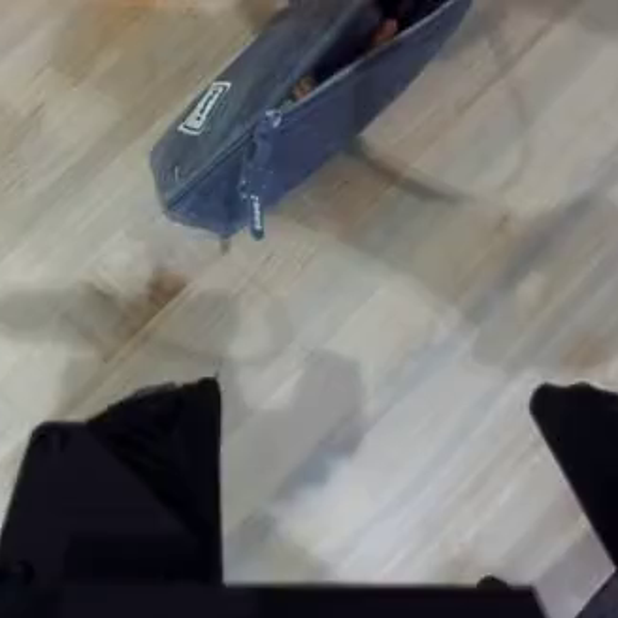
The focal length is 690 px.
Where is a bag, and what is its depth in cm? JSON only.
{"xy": [259, 130], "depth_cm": 36.0}
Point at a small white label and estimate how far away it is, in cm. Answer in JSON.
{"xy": [193, 125], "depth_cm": 40.7}
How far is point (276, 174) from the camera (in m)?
0.41
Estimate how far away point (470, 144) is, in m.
0.48
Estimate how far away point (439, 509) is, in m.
0.47
